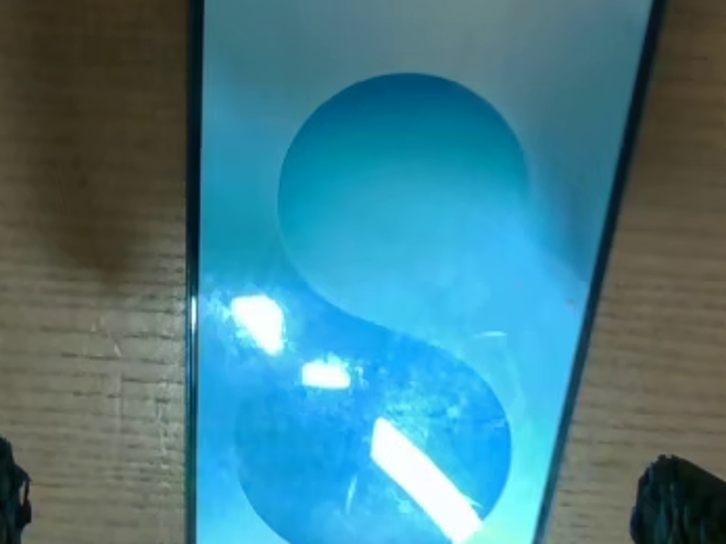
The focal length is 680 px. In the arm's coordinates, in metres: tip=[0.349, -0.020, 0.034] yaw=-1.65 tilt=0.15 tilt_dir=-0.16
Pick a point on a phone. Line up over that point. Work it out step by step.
Phone: pixel (409, 257)
Going straight down, the gripper lands at: (321, 375)
Error right in the image ≈ 0.015 m
Error up in the image ≈ 0.024 m
Image right, in the arm's axes = (cos(yaw), sin(yaw)) = (cos(-1.65), sin(-1.65)) = (-0.079, -0.997)
Image up, in the arm's axes = (-sin(yaw), cos(yaw)) = (0.997, -0.079)
Move = error right × image right + error up × image up = 0.015 × (-0.079, -0.997) + 0.024 × (0.997, -0.079) = (0.023, -0.017) m
New position = tip + move = (0.349, -0.020) + (0.023, -0.017) = (0.372, -0.037) m
Distance to move = √(0.023² + (-0.017)²) = 0.029 m
Lined up to begin with (within 0.02 m)? 0.029 ≥ 0.02, so no
